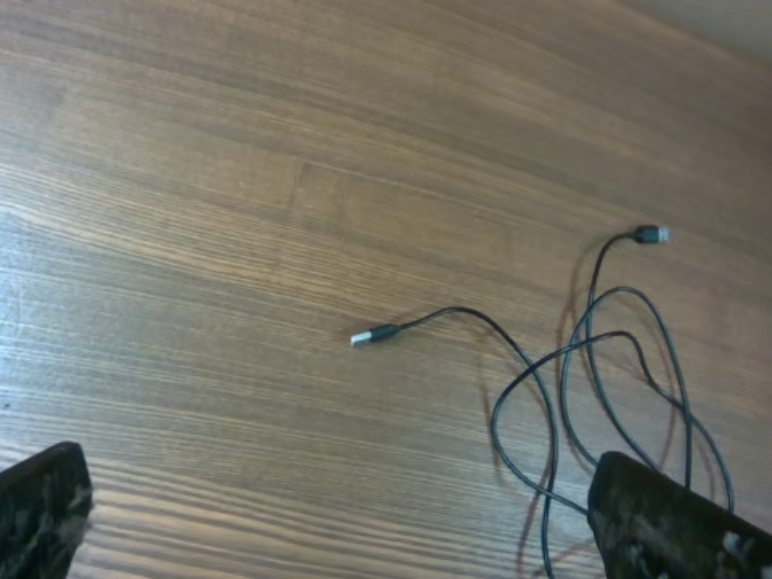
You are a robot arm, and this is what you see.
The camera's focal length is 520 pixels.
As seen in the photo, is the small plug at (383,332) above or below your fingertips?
above
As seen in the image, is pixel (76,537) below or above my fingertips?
below
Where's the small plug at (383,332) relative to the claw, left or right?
right
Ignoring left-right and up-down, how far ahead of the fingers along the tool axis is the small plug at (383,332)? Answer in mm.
237
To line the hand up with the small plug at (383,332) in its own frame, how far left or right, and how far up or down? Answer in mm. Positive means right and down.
[25, 110]
